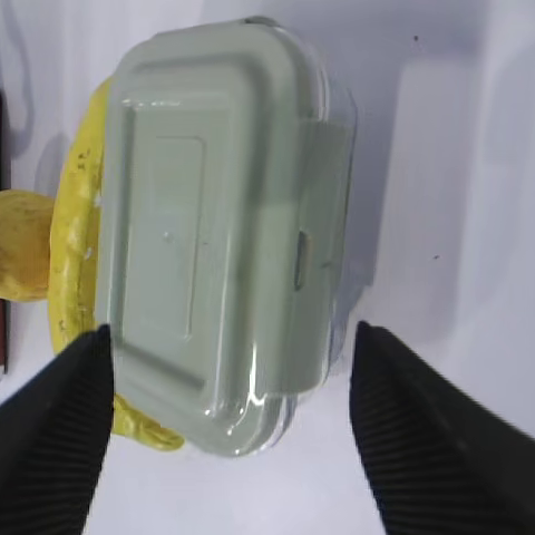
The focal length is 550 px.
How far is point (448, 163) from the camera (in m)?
0.187
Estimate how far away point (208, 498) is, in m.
0.279
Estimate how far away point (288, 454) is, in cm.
24.1
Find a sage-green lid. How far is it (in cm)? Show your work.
Pixel: (225, 181)
Endpoints: (204, 449), (237, 22)
Size in the image = √((237 - 204)² + (449 - 22)²) = 428 px
Physical size ≈ 14.4 cm
Distance from the camera = focal length · physical size / size in the image = 550 · 14.4 / 428 = 18.5 cm
